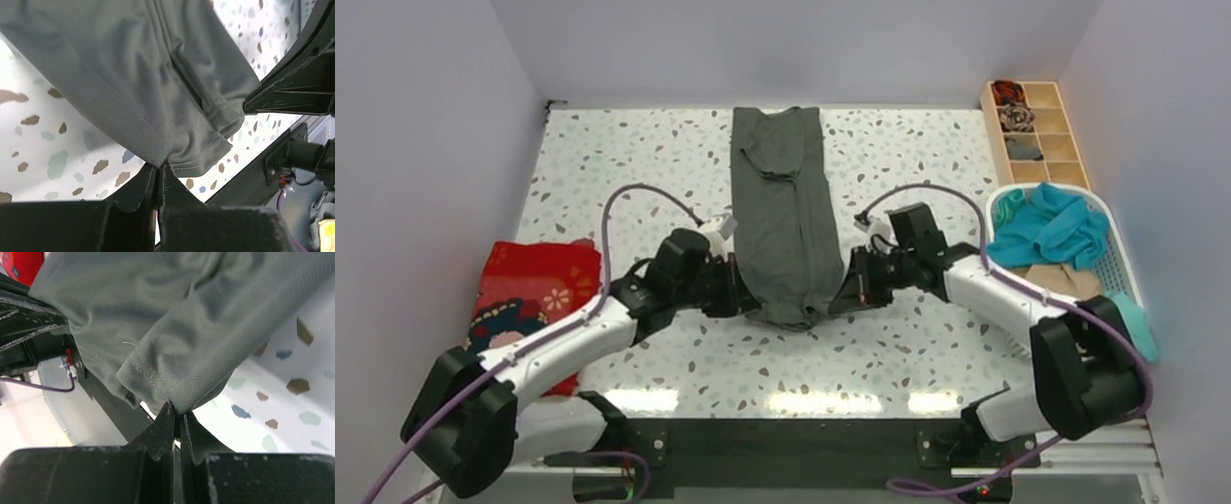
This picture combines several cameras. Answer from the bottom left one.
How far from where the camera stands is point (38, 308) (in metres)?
0.184

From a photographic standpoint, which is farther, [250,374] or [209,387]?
[250,374]

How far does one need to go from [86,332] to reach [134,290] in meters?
0.053

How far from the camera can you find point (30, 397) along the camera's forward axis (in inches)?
109.34

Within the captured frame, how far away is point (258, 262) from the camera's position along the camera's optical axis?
13.6 cm

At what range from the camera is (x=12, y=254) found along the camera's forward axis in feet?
1.388

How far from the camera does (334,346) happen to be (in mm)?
131

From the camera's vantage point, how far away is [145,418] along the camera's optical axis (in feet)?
1.137

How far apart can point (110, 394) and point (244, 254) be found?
0.333 meters

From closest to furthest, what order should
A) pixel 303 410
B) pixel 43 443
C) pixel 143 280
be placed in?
1. pixel 303 410
2. pixel 143 280
3. pixel 43 443

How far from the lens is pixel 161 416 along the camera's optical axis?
0.376 feet

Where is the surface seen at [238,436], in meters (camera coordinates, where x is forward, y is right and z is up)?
(0.217, 0.068, -0.056)

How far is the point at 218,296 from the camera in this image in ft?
0.496

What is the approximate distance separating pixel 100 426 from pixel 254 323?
1.532 ft

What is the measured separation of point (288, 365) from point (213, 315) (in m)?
0.063

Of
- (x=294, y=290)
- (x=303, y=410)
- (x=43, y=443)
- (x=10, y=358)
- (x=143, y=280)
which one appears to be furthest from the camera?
(x=43, y=443)

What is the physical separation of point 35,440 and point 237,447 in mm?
2670

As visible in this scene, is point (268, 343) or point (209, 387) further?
point (268, 343)

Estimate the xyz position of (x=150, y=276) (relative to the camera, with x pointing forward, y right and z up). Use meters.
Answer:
(0.177, -0.013, 0.078)

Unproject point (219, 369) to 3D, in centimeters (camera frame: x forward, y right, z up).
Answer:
(12.7, 2.9, 0.5)

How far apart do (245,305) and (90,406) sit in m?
0.467

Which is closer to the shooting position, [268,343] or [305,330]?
[305,330]

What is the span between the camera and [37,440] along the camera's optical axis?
2.416 m
